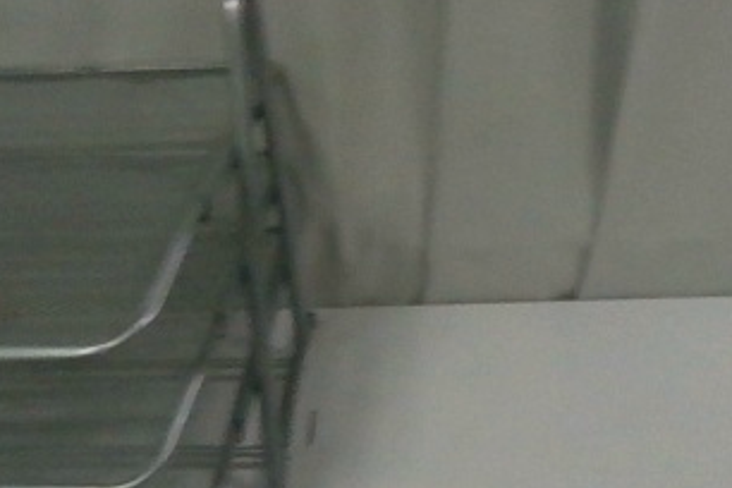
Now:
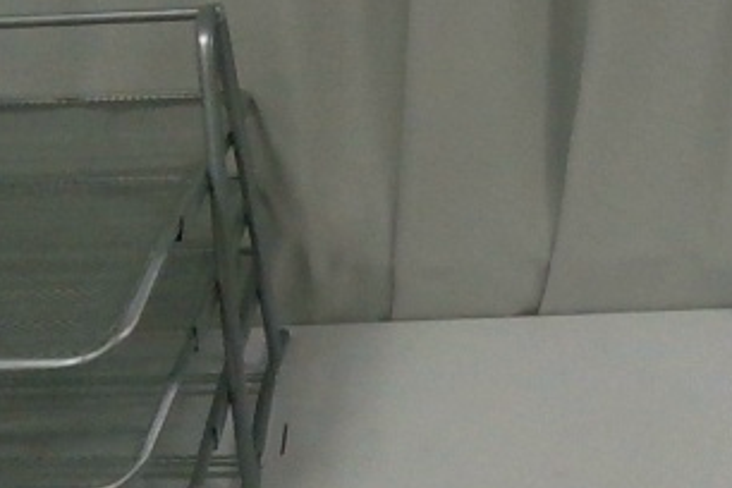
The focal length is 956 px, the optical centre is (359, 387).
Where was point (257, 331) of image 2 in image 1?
[284, 313]
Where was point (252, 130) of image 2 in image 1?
[281, 103]
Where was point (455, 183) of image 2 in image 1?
[494, 160]
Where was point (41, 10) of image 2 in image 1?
out of view
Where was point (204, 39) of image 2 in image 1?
[232, 4]
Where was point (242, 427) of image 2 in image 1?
[269, 415]
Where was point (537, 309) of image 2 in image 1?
[577, 294]
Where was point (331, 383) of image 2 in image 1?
[361, 370]
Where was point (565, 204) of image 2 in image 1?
[610, 184]
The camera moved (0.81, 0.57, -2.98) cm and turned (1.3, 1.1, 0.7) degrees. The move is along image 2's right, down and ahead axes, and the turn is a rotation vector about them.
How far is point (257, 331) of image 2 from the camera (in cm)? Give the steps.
Same point in image 1: (284, 313)
Lens distortion: small
Without the rotation = (284, 313) rotated by (-1.3, -1.1, -0.7) degrees = (265, 336)
Parallax in x = 265 - 257 = 8 px, too small to triangulate
Estimated depth ≈ 69.6 cm
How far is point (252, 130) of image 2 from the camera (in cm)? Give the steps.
Same point in image 1: (281, 103)
Lens distortion: small
Without the rotation = (281, 103) rotated by (-1.3, -1.1, -0.7) degrees = (260, 127)
Parallax in x = 260 - 252 = 8 px, too small to triangulate
Estimated depth ≈ 64.5 cm
